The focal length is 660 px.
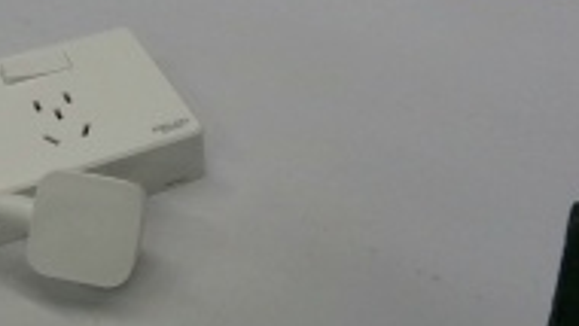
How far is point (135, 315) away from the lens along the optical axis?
21.7cm

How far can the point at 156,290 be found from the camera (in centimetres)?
22.5

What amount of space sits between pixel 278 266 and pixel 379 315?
3.8 centimetres

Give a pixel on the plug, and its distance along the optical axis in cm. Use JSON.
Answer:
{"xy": [83, 230], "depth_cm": 20.8}

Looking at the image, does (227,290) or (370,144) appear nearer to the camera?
(227,290)

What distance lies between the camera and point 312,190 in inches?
10.55

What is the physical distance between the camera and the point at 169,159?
253mm

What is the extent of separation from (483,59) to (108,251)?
0.220 metres

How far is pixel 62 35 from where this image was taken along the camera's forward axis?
13.40 inches

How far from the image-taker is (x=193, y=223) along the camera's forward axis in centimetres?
24.9

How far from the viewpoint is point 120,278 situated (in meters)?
0.211

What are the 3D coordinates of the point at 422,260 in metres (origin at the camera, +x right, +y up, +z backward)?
(0.046, -0.035, -0.246)

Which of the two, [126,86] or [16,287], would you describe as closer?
[16,287]

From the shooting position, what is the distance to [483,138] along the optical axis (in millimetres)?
299

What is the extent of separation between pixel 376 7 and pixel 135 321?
9.26 inches

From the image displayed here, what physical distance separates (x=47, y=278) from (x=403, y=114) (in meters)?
0.171

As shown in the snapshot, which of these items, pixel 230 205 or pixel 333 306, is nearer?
pixel 333 306

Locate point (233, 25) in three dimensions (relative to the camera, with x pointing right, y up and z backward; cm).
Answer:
(-3.1, 7.3, -35.7)
